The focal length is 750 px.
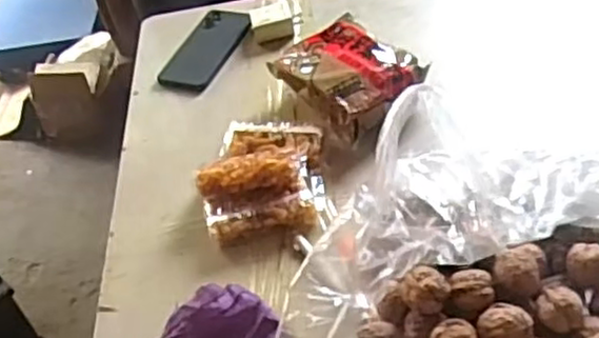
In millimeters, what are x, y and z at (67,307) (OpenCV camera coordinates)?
(-399, 239, 1286)

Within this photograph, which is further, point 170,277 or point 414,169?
point 170,277

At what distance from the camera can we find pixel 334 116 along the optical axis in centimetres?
80.8

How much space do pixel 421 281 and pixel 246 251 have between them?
7.70 inches

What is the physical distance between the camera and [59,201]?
53.89 inches

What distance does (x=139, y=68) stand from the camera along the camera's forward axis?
97.6cm

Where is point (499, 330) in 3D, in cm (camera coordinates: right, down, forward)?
(15.5, 12.5, 60.9)

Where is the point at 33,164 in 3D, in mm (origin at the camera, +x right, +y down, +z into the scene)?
(-538, -8, 1485)

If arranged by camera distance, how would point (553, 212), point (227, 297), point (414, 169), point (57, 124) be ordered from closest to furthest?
1. point (553, 212)
2. point (414, 169)
3. point (227, 297)
4. point (57, 124)

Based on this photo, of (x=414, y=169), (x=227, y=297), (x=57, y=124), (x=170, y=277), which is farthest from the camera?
(x=57, y=124)

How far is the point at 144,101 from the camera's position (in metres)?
0.926

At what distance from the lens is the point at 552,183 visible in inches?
22.25

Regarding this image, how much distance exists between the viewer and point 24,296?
129.3 cm

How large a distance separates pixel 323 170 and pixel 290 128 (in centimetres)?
6.0

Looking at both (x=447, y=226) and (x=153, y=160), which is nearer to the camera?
(x=447, y=226)

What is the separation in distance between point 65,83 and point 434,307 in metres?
1.047

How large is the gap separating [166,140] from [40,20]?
3.096 feet

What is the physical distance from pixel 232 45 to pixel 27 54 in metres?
0.825

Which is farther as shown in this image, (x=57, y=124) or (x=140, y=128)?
(x=57, y=124)

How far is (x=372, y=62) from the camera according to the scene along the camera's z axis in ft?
2.733

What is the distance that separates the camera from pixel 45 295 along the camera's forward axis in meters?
1.295

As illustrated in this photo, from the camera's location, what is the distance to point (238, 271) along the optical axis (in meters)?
0.748

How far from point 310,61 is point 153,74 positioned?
22.9 cm
